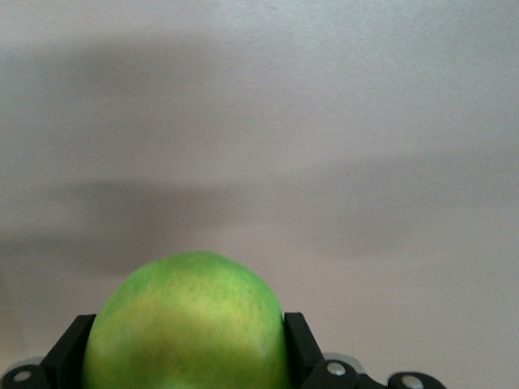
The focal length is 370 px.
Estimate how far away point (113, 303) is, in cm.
13.0
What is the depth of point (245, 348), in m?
0.118
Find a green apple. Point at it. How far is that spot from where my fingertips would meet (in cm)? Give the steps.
Where the fingertips would meet: at (190, 324), depth ≈ 16.4 cm
Green apple: at (186, 343), depth ≈ 11.6 cm
Forward = object depth - fingertip depth = 11.6 - 16.4 = -4.8 cm
Right of the fingertips ≈ 0.2 cm
Down from the fingertips ≈ -1.2 cm
Total distance = √(forward² + right² + down²) = √((-4.8)² + 0.2² + (-1.2)²) = 5.0 cm
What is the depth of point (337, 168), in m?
0.275
